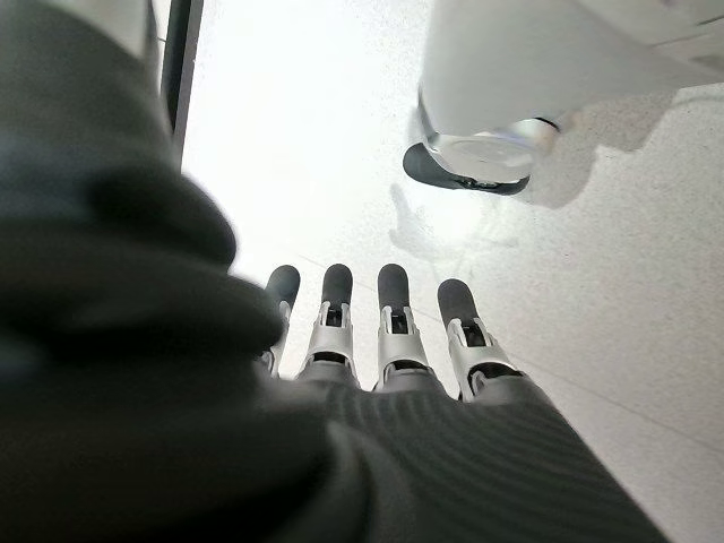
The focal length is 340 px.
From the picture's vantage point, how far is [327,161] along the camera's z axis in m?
0.590

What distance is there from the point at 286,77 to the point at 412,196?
295mm

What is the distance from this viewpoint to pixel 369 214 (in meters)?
0.594

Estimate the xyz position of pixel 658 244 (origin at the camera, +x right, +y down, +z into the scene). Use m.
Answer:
(0.462, -0.043, 0.473)

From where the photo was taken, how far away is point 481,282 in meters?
0.561

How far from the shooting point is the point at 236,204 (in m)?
0.685

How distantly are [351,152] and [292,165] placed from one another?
11.6 centimetres

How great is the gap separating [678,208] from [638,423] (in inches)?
14.50

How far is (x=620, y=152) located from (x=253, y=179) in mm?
581

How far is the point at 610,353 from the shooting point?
0.540 metres

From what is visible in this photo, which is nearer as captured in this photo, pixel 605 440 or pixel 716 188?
pixel 716 188

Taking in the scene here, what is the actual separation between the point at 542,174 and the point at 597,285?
0.193 meters

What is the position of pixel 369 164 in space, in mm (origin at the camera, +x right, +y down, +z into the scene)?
(59, -187, 567)

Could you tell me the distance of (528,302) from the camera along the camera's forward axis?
0.548 metres

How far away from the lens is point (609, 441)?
0.592 metres

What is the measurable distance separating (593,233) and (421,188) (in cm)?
25.7

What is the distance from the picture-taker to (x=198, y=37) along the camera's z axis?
59.6cm

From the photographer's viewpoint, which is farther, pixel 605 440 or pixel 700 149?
pixel 605 440

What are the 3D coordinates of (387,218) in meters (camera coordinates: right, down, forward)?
(0.093, -0.098, 0.584)

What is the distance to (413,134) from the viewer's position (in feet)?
1.741
